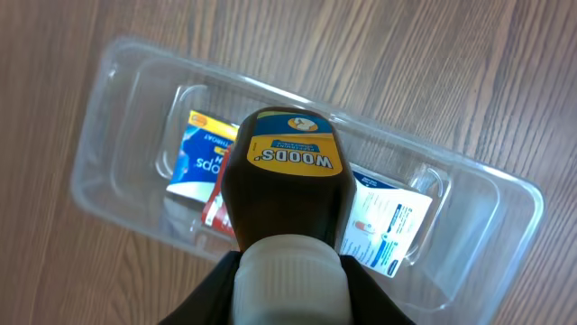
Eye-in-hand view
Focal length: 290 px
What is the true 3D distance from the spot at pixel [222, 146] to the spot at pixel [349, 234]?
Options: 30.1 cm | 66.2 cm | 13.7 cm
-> 13.7 cm
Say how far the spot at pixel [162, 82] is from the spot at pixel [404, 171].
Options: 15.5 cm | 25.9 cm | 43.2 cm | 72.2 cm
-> 25.9 cm
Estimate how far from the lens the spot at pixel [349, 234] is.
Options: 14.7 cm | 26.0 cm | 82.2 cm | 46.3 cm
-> 26.0 cm
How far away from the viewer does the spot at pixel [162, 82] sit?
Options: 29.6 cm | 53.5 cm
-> 29.6 cm
